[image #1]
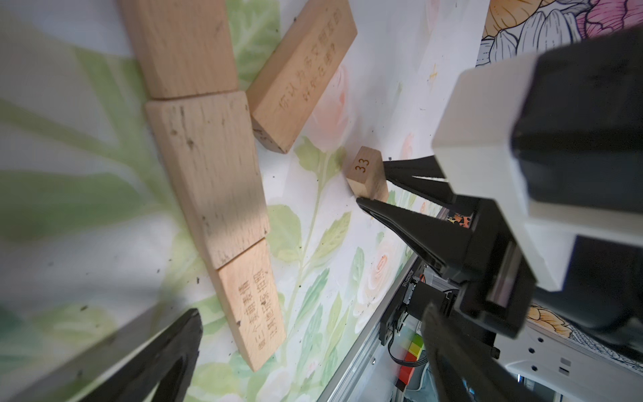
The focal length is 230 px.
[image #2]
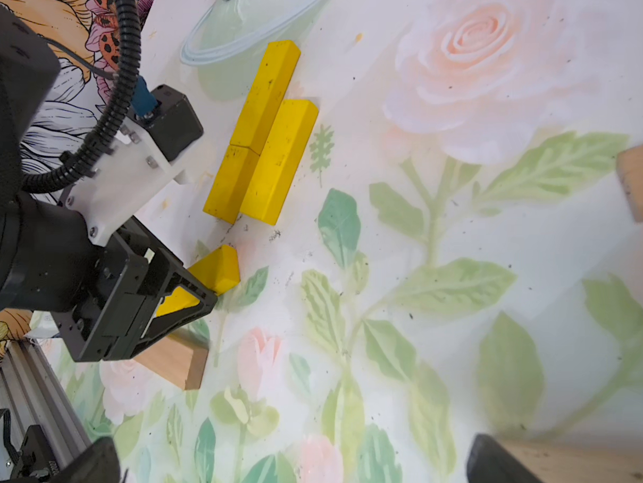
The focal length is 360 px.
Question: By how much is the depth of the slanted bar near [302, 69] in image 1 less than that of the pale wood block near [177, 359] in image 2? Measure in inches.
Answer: 7.3

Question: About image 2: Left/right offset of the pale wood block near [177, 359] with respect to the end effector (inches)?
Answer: left 3.6

